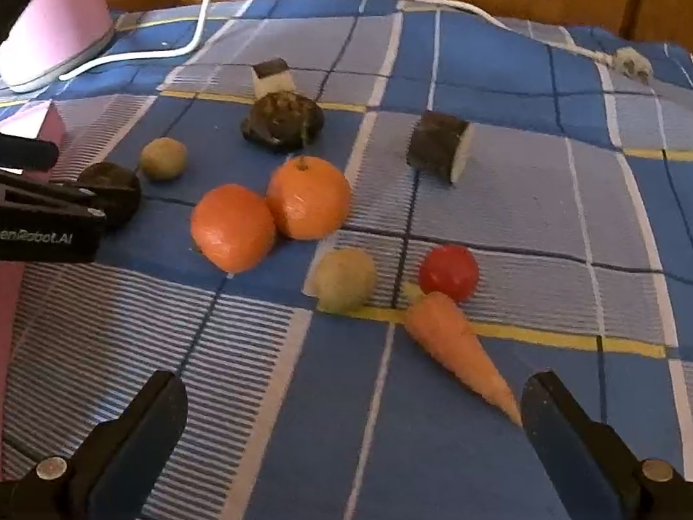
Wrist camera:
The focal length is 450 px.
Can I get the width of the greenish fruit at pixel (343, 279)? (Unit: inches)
1.1in.

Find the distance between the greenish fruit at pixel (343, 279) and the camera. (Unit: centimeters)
18.0cm.

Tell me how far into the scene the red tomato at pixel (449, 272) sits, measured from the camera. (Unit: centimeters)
17.9cm.

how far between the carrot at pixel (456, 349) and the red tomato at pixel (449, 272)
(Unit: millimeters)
33mm.

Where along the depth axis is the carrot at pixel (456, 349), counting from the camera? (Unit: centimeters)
16.1cm.

